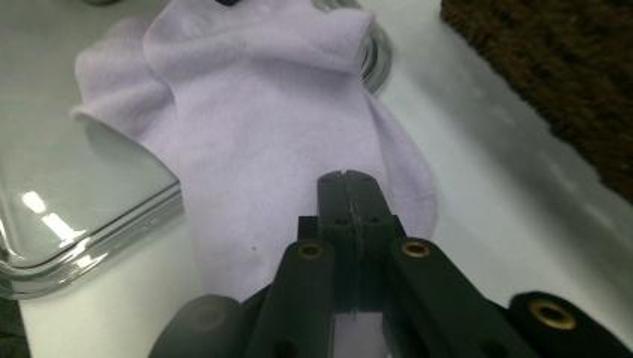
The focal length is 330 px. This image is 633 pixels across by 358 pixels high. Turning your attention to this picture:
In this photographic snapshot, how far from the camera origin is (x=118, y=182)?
0.142 m

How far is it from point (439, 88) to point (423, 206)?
0.065 metres

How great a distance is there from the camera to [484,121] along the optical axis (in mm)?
143

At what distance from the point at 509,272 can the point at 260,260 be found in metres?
0.093

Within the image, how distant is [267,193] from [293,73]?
0.150 feet

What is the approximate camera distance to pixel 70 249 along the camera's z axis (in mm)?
133

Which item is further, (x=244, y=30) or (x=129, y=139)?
(x=129, y=139)

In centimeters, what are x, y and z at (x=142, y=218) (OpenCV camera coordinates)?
(-7.3, 1.7, 13.5)

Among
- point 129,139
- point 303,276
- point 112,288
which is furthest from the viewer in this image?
point 129,139

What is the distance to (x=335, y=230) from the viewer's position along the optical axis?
0.246ft

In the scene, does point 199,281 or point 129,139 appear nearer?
point 199,281

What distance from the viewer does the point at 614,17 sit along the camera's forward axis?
101mm

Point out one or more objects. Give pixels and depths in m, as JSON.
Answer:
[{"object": "sock", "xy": [262, 134], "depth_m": 0.122}]

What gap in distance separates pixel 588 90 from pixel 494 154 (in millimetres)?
38

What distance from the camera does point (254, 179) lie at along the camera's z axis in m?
0.116

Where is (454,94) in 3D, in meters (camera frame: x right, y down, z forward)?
(0.063, -0.038, 0.148)

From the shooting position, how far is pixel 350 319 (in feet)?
0.287

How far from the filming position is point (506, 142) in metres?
0.139
